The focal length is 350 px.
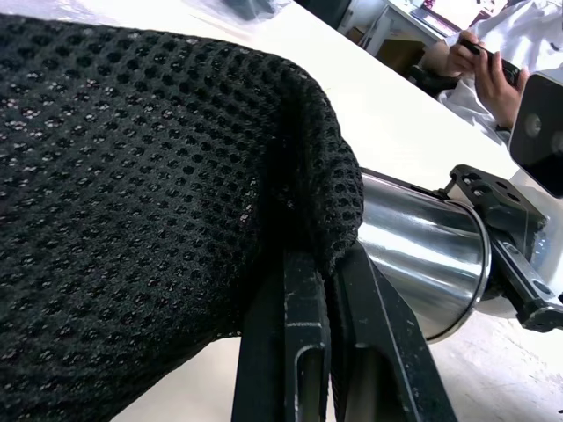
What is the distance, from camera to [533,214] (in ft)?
0.433

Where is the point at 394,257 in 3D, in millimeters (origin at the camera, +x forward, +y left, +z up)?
(110, -36, -14)

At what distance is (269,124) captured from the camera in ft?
0.281

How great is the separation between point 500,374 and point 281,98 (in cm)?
27.3

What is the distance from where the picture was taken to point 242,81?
3.23 inches

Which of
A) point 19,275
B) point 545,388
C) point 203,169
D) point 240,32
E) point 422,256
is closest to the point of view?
point 19,275

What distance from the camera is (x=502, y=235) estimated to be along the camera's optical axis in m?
0.129

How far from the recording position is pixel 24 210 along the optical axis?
64mm

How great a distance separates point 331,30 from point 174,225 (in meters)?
0.723

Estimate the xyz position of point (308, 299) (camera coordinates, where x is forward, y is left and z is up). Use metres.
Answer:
(0.063, -0.005, -0.016)

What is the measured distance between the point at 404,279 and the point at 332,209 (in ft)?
0.172

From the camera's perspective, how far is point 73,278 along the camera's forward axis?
6.7 cm

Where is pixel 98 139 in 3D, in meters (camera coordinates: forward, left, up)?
(0.071, 0.037, 0.015)

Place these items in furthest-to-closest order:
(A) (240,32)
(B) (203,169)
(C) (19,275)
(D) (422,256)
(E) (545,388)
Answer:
(A) (240,32) > (E) (545,388) > (D) (422,256) > (B) (203,169) > (C) (19,275)

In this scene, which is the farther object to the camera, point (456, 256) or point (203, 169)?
point (456, 256)

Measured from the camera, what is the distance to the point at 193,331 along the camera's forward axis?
0.077m

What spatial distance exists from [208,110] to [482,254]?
0.099m

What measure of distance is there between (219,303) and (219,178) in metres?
0.030

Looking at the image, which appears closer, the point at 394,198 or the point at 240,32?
the point at 394,198

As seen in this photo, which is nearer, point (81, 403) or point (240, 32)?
point (81, 403)

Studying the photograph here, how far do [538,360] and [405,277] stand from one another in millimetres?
255

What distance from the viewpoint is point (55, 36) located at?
65mm

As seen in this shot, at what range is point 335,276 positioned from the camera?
68 mm
